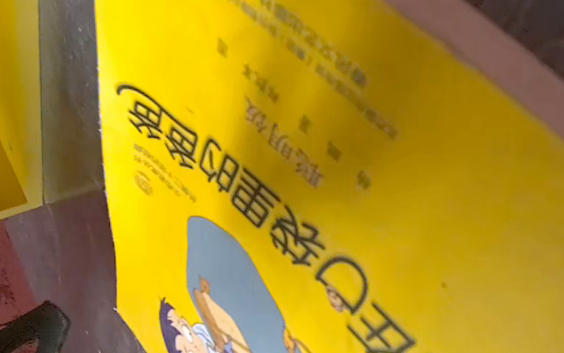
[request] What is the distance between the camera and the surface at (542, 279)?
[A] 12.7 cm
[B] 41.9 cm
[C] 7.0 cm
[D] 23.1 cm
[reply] C
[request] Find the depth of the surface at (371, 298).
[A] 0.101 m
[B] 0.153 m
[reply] A
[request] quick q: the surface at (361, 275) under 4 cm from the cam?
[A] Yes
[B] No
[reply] B
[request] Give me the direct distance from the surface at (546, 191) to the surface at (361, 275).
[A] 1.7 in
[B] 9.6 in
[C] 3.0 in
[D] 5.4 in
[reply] A
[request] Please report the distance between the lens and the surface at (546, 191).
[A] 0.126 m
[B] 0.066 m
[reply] B
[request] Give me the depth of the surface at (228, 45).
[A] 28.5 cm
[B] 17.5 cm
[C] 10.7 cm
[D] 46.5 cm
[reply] C
